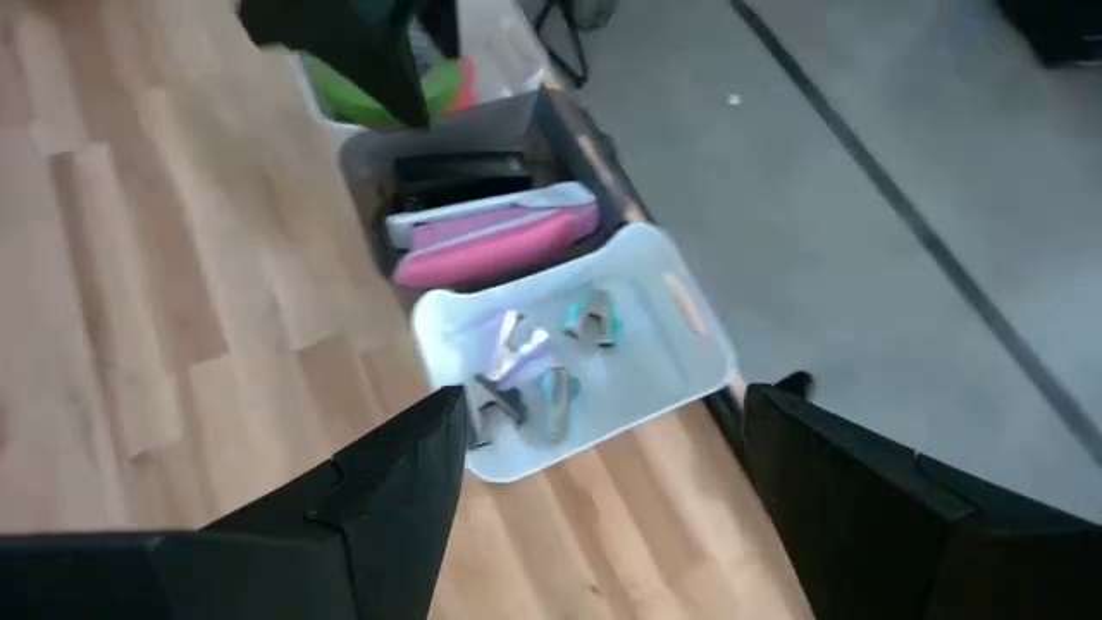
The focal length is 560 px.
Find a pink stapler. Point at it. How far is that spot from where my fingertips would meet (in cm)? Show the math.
Where the fingertips would meet: at (614, 405), depth ≈ 10.9 cm
Pink stapler: at (476, 240), depth ≈ 42.7 cm
Ahead = object depth - fingertip depth = 42.7 - 10.9 = 31.8 cm
Right of the fingertips ≈ -7.5 cm
Down from the fingertips ≈ -7.3 cm
Distance = sqrt(ahead^2 + right^2 + down^2) = sqrt(31.8^2 + (-7.5)^2 + (-7.3)^2) = 33.5 cm
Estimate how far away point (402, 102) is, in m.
0.289
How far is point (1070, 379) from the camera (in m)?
1.559
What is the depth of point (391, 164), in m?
0.459
